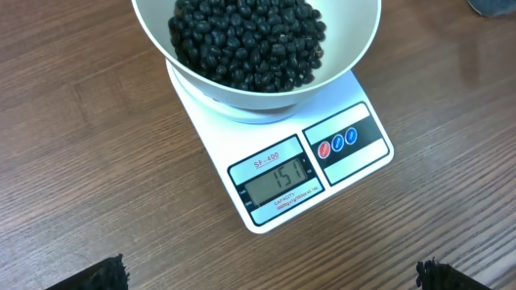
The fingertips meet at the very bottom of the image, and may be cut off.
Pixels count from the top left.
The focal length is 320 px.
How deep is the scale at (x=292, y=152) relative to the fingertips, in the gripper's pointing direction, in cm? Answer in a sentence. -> The axial distance from the jaws to the scale at (x=292, y=152) is 17.9 centimetres.
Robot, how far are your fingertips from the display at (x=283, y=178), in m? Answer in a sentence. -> The gap from the gripper tips to the display at (x=283, y=178) is around 0.175 metres.
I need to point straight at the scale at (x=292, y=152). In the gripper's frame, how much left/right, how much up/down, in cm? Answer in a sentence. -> To center the scale at (x=292, y=152) on the tool axis, the gripper moves 1.0 centimetres right and 3.9 centimetres down.
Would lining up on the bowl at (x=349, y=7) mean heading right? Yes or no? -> yes
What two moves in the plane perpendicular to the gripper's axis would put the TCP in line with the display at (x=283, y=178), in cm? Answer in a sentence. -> To line the gripper up with the display at (x=283, y=178) in its own frame, it should move 0.2 centimetres right and 5.6 centimetres down.
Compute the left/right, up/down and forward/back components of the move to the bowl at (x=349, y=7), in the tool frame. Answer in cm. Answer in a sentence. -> The hand-frame displacement from the fingertips to the bowl at (x=349, y=7) is 5.4 centimetres right, 7.4 centimetres up and 21.0 centimetres forward.
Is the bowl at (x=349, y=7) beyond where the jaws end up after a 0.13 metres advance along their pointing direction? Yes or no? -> yes
